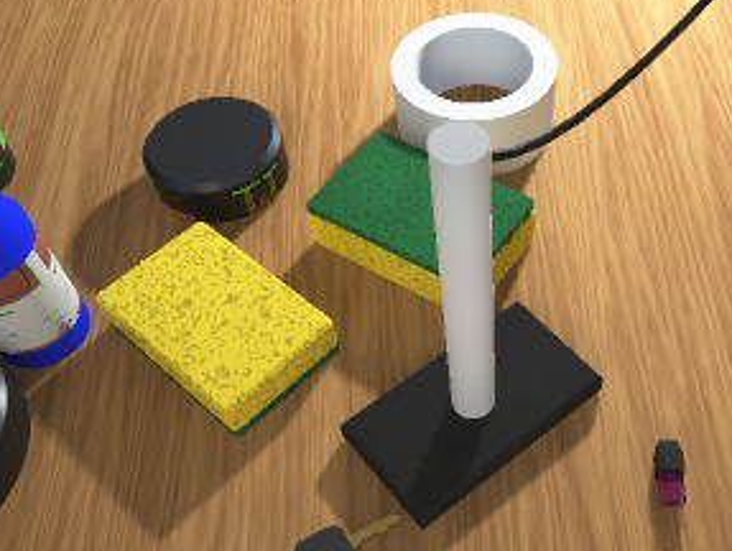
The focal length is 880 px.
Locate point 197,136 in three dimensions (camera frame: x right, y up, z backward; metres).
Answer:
(-0.101, 0.085, -0.568)

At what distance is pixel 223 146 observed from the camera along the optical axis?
1.835ft

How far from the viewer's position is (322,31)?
67.9 cm

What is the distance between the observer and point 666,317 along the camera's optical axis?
48.2 centimetres

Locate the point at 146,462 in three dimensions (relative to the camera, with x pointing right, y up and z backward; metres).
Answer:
(-0.111, -0.097, -0.469)

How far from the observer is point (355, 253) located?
525 mm

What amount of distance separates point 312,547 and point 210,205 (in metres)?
0.22

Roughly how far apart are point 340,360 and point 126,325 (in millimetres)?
114

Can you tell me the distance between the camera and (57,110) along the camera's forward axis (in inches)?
25.71

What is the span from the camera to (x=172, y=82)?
2.163 ft

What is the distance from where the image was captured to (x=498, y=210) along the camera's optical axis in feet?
1.65

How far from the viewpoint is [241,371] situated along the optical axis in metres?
0.46
